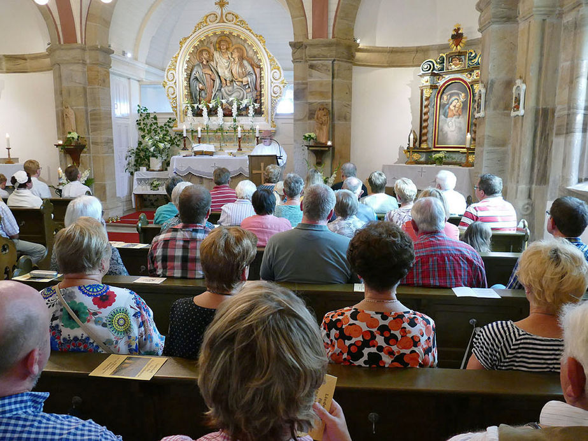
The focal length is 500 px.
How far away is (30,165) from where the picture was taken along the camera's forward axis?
757cm

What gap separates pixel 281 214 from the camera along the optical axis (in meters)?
5.11

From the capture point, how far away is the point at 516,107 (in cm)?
659

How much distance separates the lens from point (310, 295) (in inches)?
120

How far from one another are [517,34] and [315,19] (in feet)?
14.0

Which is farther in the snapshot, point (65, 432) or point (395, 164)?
point (395, 164)

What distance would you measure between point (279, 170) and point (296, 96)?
4298 millimetres

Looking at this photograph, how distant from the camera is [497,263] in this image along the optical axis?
3.90m

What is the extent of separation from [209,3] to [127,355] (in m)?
13.0

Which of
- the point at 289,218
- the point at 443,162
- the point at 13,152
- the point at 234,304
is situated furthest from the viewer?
the point at 13,152

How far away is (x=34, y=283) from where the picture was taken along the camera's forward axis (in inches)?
123

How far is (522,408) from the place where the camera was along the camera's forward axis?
1.83m

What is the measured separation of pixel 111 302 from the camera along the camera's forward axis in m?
2.24

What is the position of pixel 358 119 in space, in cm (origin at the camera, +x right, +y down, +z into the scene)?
(148, -230, 1134)

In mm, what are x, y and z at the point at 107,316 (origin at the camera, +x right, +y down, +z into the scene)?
(-835, 431, 2227)

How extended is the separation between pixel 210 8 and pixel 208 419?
1364cm

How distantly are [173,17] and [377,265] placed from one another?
13.2m

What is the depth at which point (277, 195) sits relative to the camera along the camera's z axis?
21.6 ft

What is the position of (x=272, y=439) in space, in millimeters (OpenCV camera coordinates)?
(-48, 480, 1090)

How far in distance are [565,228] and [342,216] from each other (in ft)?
5.40

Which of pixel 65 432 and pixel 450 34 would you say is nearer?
pixel 65 432

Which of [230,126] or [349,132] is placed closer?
[349,132]

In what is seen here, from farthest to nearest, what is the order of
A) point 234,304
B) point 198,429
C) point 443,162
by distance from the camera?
1. point 443,162
2. point 198,429
3. point 234,304
